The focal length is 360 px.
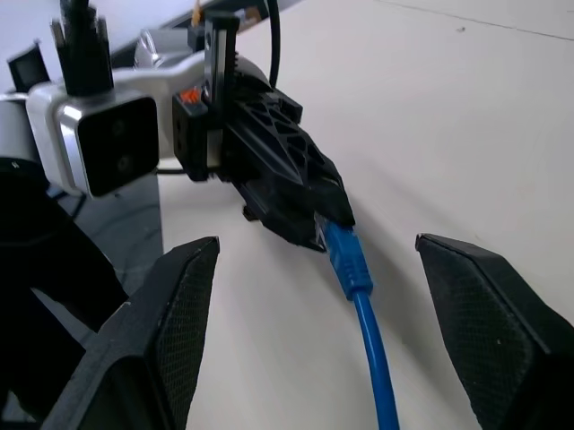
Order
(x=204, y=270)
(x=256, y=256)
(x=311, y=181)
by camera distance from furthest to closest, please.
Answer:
(x=256, y=256) > (x=311, y=181) > (x=204, y=270)

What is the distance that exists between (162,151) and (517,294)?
172 mm

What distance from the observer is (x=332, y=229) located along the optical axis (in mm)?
124

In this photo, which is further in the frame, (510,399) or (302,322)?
(302,322)

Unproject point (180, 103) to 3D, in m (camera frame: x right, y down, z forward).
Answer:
(-0.048, -0.053, 0.167)

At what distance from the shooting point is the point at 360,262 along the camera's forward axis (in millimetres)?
117

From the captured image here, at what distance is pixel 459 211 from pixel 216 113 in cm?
16.0

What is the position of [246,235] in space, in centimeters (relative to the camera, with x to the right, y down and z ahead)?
(-2.8, 1.6, 28.0)

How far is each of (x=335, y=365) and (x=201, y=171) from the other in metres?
0.122

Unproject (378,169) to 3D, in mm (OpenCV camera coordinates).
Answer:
(74, -35, 275)

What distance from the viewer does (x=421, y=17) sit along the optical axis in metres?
0.436

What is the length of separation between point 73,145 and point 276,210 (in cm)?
8.8

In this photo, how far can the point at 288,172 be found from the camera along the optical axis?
135 mm

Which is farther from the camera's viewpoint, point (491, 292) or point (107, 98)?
point (107, 98)

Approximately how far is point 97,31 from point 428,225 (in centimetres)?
20.4

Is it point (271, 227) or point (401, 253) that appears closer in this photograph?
point (271, 227)

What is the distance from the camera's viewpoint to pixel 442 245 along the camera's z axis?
0.090 meters

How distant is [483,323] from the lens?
0.229ft

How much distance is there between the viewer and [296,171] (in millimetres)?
131

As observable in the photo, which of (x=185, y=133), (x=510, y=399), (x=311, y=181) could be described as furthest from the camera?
(x=185, y=133)

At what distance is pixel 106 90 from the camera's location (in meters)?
0.156

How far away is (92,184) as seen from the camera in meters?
0.156

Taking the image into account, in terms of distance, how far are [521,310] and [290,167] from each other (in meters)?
0.089
